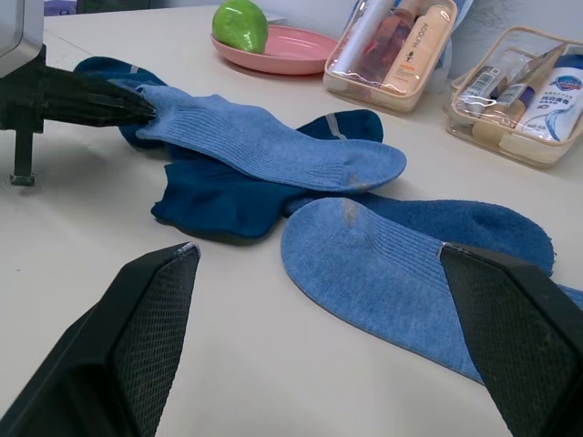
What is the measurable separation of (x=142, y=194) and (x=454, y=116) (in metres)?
0.318

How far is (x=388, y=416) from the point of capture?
0.467 feet

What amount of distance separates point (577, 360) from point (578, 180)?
0.373 m

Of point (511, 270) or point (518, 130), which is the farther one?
point (518, 130)

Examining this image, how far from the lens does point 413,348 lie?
0.170 metres

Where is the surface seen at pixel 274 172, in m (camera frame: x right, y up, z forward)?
(-0.013, 0.034, 0.266)

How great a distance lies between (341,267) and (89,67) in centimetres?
36.5

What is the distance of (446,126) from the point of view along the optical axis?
15.16 inches

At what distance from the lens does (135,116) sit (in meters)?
0.265

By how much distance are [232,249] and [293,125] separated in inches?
7.33

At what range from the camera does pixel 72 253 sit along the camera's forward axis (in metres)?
0.195

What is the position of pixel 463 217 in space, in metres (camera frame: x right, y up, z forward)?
(0.114, 0.001, 0.235)

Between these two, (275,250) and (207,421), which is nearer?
(207,421)

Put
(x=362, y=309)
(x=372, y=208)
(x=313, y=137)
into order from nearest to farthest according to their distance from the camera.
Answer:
(x=362, y=309)
(x=372, y=208)
(x=313, y=137)

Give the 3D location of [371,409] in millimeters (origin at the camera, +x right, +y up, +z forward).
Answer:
(32, -78, 144)

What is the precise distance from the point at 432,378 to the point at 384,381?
0.075 ft

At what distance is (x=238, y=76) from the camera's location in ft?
1.483

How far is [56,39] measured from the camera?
461 millimetres

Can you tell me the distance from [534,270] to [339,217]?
145 millimetres

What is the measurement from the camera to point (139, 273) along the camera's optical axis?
72 millimetres

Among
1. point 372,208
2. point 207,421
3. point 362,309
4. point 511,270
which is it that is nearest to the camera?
point 511,270

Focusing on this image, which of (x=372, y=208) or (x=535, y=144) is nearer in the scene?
(x=372, y=208)

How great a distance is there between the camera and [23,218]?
21.3cm
